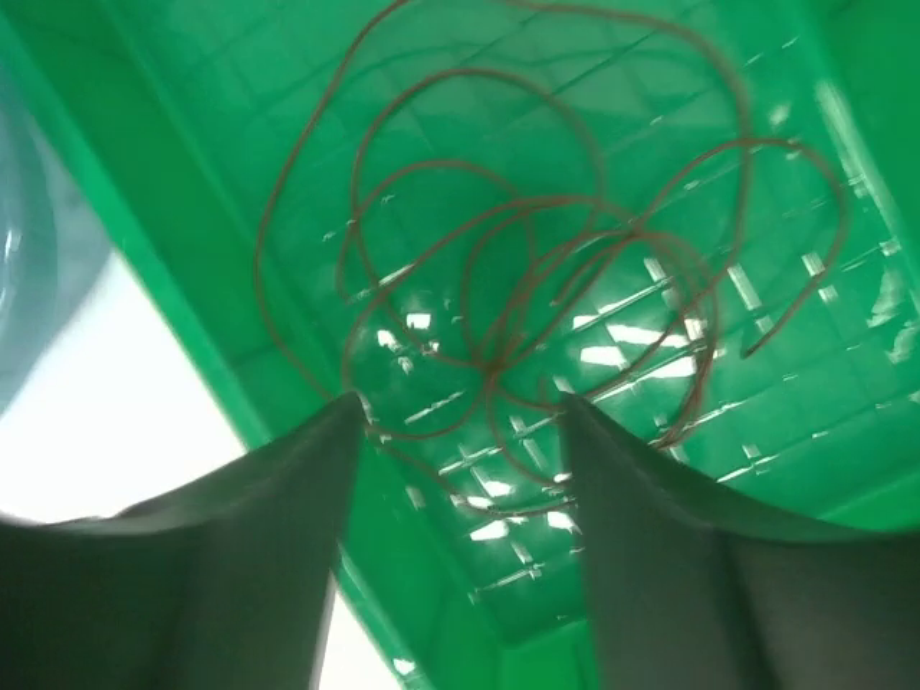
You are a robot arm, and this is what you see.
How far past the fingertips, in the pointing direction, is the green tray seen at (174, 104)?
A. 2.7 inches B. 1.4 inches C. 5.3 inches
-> C
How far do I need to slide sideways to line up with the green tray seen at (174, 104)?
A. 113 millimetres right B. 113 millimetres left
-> B
